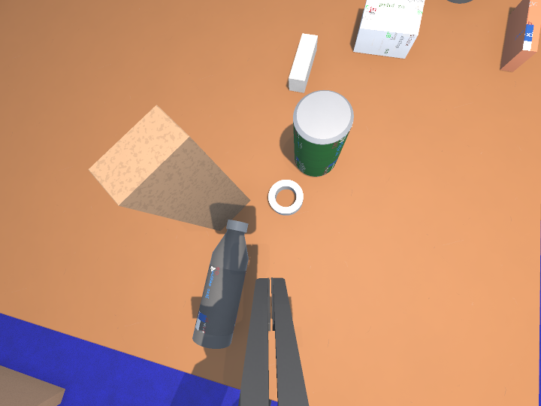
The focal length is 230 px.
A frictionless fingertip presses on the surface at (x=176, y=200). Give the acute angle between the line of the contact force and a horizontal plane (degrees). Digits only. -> 0
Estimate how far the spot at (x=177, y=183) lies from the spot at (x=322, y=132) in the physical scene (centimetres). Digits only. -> 15.6
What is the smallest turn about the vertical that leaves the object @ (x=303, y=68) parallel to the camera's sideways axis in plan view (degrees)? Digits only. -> 74
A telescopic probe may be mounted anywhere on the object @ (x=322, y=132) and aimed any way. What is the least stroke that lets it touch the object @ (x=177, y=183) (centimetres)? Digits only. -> 9.1
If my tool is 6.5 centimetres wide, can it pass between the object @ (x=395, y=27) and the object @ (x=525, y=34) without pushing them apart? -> yep
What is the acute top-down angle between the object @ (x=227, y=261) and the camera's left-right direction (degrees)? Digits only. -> 79
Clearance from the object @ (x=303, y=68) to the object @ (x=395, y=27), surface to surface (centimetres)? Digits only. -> 6.3
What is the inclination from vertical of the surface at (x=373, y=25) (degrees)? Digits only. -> 89
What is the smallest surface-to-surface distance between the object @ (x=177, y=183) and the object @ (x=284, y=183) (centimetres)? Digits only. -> 3.1
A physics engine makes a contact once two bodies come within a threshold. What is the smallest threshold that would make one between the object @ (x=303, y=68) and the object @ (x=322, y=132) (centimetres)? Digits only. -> 8.5
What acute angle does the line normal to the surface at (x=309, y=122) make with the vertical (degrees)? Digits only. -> 0
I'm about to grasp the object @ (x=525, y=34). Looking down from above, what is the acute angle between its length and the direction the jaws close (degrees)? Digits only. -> 71
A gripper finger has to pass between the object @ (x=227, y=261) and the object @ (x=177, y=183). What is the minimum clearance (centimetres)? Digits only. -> 0.4
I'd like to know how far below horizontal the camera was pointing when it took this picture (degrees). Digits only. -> 77
